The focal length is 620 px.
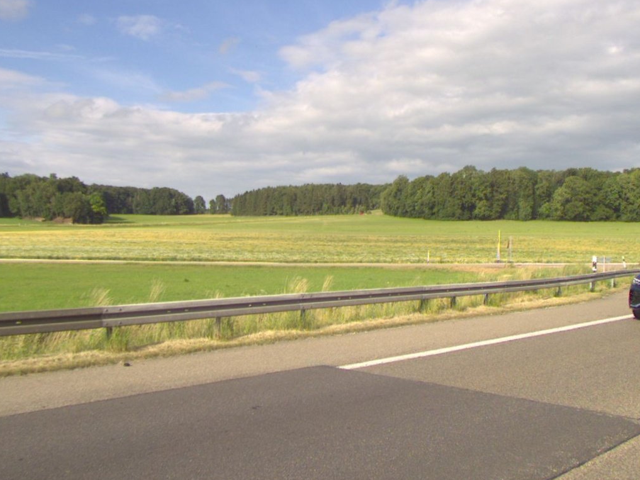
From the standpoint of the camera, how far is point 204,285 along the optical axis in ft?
140

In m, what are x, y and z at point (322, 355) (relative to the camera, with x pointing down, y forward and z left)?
(1.63, 9.20, -0.03)

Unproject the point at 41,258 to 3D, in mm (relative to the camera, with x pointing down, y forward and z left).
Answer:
(2144, 76283, 34625)

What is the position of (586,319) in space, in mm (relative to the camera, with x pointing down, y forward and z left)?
(1735, 14298, -5987)

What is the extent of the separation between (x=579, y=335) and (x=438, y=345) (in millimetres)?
2965

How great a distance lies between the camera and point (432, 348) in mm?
10075

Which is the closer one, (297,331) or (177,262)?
(297,331)

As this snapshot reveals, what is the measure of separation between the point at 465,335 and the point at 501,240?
6001cm

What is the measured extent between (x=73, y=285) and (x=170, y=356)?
118 feet

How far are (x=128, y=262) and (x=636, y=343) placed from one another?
61539 mm

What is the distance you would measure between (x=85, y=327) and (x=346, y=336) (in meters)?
4.55

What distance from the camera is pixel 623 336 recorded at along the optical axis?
1137 cm

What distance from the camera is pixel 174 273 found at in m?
54.5

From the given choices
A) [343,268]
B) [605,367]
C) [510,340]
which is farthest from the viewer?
[343,268]

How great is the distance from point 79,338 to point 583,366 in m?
7.07

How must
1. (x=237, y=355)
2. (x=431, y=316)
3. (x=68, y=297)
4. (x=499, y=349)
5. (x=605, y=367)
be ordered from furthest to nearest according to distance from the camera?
1. (x=68, y=297)
2. (x=431, y=316)
3. (x=499, y=349)
4. (x=237, y=355)
5. (x=605, y=367)

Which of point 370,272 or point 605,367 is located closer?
point 605,367

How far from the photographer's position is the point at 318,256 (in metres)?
78.0

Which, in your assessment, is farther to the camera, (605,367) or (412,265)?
(412,265)

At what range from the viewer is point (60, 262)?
67.4m

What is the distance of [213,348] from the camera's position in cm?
989

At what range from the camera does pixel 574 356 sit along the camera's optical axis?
914cm

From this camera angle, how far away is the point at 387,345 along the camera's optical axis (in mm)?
10181
